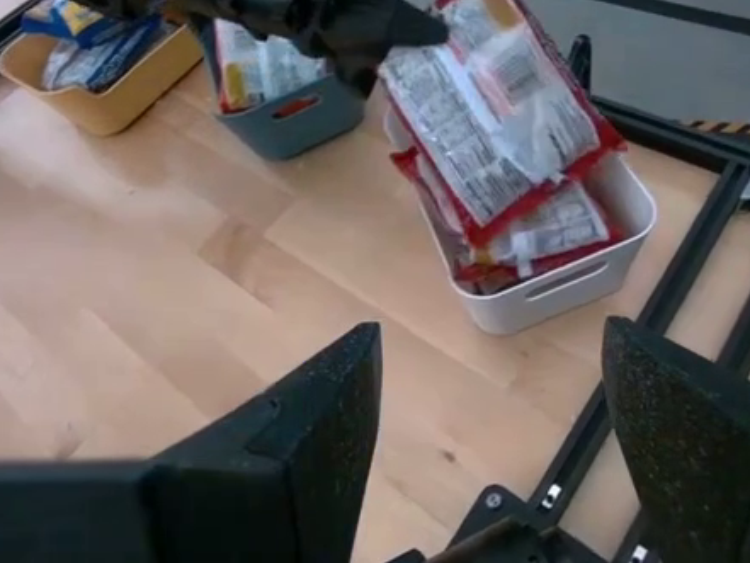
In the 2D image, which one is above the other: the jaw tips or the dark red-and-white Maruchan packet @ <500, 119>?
The dark red-and-white Maruchan packet @ <500, 119> appears above the jaw tips in the 2D image.
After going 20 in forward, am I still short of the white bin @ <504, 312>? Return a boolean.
False
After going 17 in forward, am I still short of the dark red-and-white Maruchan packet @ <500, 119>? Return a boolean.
False
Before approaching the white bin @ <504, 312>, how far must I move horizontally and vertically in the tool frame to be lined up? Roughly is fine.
Move the gripper 3 cm to the right and 11 cm down.
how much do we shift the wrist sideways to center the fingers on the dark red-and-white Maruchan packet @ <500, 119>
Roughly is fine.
My estimate is 3 cm to the right.
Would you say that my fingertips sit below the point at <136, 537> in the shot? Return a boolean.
False.
